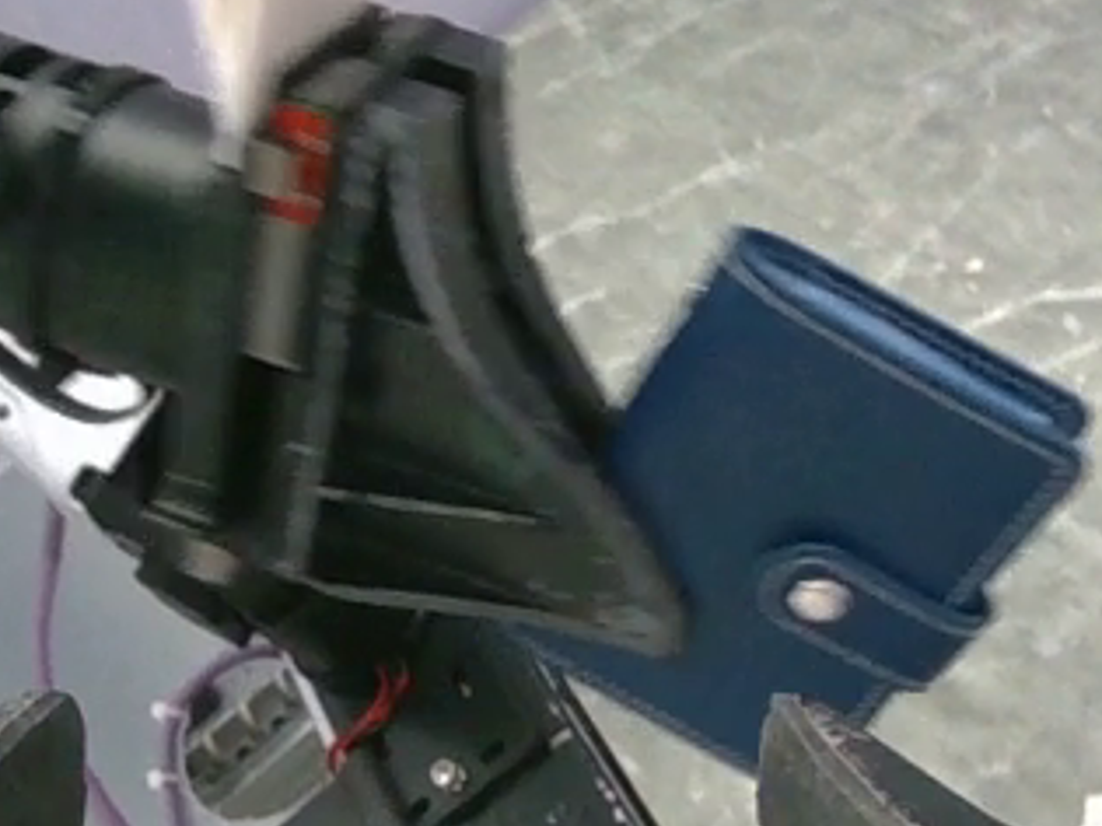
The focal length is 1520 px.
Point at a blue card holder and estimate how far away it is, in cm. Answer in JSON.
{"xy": [837, 456], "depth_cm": 28.1}
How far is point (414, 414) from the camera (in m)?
0.29
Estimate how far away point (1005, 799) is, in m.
0.46
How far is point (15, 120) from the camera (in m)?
0.28
